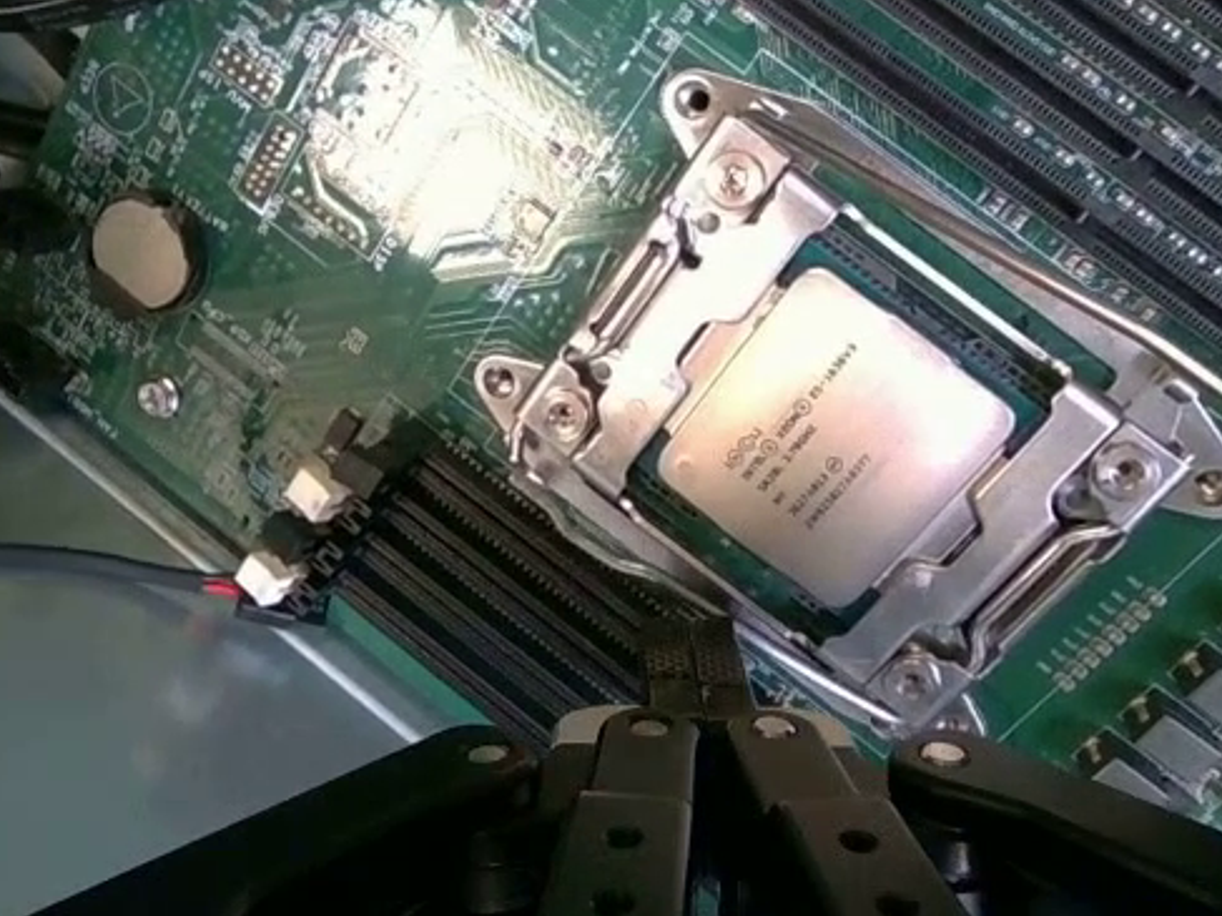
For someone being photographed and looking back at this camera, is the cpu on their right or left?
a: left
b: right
a: left

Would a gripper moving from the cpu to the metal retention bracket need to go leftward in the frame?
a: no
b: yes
b: yes

